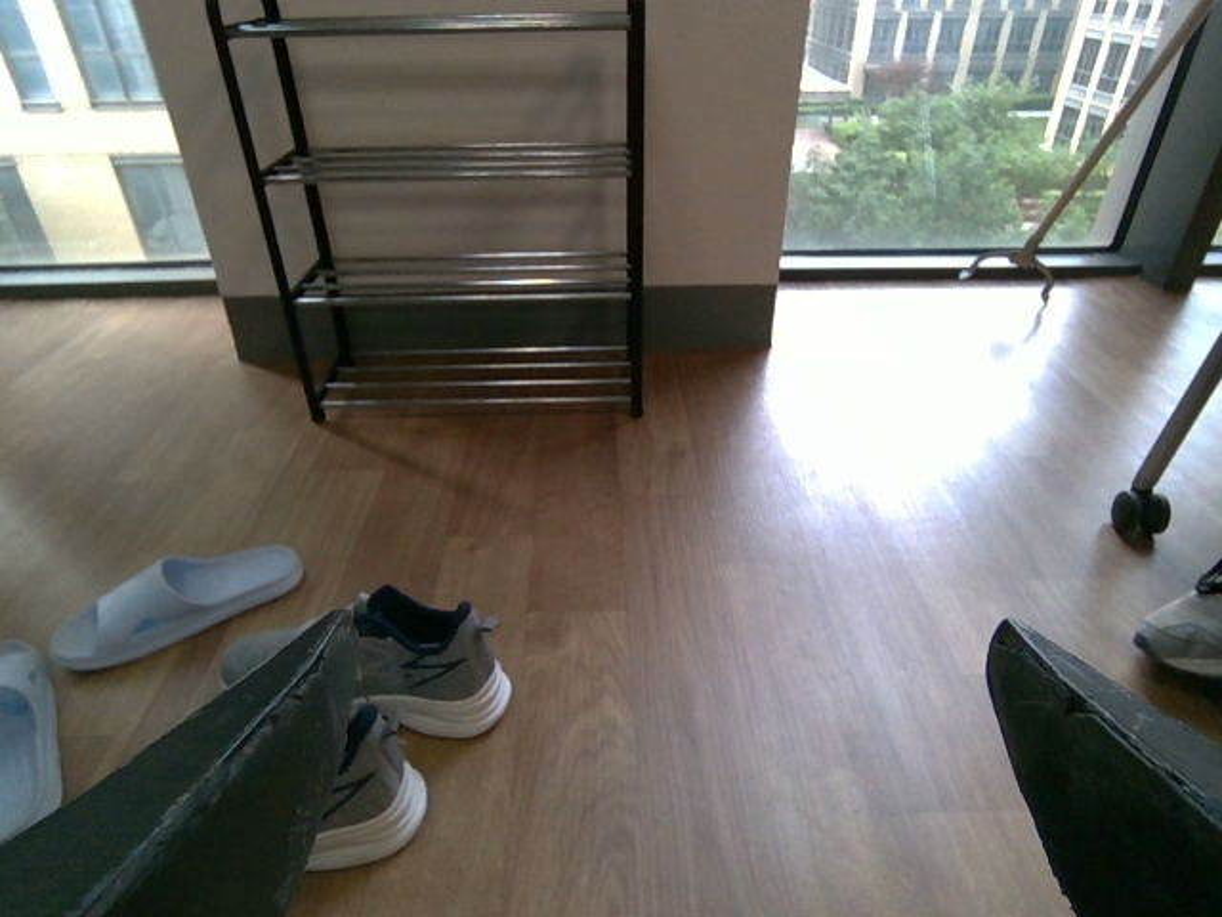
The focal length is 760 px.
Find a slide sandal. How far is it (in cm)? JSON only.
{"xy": [180, 597], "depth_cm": 81.3}
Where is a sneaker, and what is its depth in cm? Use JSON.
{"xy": [1180, 635], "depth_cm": 75.2}
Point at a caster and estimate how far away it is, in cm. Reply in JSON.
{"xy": [1138, 511], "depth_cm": 93.0}
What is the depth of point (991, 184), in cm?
180.3
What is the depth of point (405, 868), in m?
0.610
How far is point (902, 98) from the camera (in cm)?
169.0
